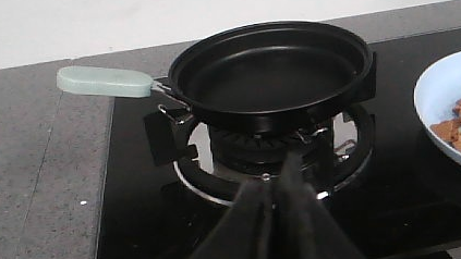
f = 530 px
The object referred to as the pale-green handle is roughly 6.4cm long.
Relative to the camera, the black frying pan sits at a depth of 48.3cm.
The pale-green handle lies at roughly 37.0cm from the camera.
